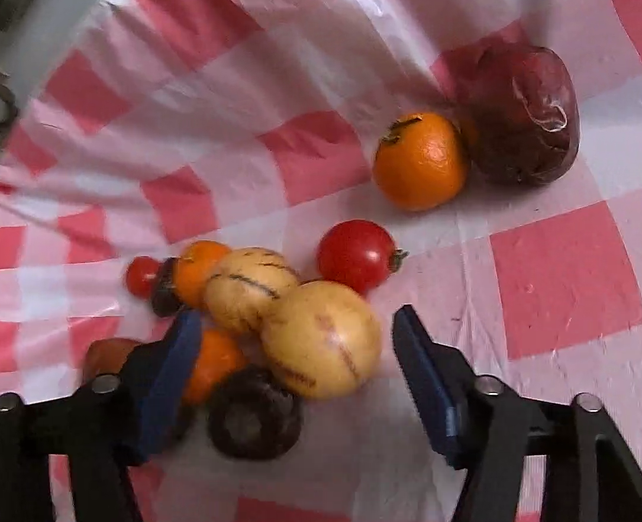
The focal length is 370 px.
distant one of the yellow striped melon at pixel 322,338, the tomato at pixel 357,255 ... The tomato.
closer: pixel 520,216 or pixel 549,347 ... Pixel 549,347.
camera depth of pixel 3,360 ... 22.8 centimetres.
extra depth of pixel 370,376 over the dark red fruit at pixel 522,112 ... 3.1 centimetres.
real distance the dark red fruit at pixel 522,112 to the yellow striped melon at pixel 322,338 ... 10.8 centimetres.
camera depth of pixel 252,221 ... 24.0 centimetres.
